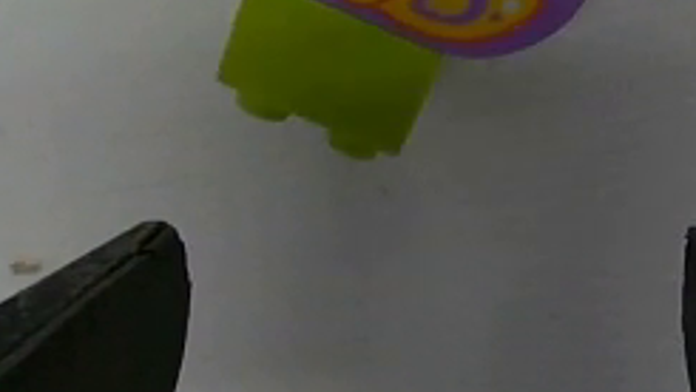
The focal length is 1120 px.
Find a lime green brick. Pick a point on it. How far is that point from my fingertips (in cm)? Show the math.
Where the fingertips would meet: at (430, 252), depth ≈ 14.9 cm
Lime green brick: at (328, 75), depth ≈ 17.5 cm
Forward = object depth - fingertip depth = 17.5 - 14.9 = 2.6 cm
Right of the fingertips ≈ -1.7 cm
Down from the fingertips ≈ -2.5 cm
Straight-line distance = √(forward² + right² + down²) = √(2.6² + (-1.7)² + (-2.5)²) = 4.0 cm
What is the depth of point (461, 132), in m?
0.209
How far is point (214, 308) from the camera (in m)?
0.228
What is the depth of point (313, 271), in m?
0.223
